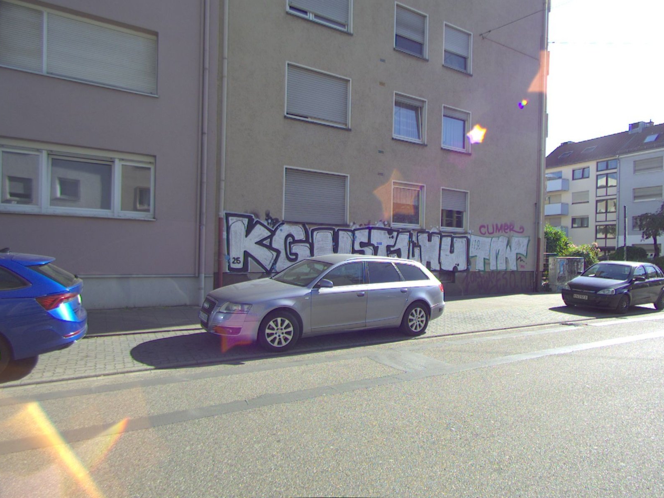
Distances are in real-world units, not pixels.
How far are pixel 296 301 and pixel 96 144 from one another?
594cm

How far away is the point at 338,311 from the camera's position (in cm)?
690

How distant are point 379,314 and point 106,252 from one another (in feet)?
20.2

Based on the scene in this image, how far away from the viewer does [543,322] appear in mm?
9408

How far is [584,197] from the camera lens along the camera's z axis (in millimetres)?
47048

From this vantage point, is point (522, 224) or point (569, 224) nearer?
point (522, 224)

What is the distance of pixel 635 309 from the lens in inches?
471

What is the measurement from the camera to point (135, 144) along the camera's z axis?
30.6 feet

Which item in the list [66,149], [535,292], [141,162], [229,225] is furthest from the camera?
[535,292]

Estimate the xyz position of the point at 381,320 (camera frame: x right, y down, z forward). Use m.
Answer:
(0.90, 1.26, 7.45)

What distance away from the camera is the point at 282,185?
36.7 feet

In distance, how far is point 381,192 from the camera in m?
12.8

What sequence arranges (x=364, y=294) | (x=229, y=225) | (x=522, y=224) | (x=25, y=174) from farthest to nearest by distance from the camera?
(x=522, y=224) > (x=25, y=174) > (x=229, y=225) > (x=364, y=294)

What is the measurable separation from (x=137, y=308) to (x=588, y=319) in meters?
10.5

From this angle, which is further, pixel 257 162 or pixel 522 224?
pixel 522 224

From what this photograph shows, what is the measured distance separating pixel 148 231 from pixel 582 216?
5067 centimetres

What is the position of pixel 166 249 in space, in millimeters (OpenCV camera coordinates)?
(-3897, 10, 9679)

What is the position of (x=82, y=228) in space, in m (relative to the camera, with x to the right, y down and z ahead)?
(-5.35, -0.43, 8.86)

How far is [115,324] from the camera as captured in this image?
7523mm

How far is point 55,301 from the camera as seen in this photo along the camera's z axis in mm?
5163

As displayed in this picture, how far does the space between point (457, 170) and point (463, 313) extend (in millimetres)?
6188

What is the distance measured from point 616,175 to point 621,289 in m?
40.2

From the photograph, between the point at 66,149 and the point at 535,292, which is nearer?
the point at 66,149
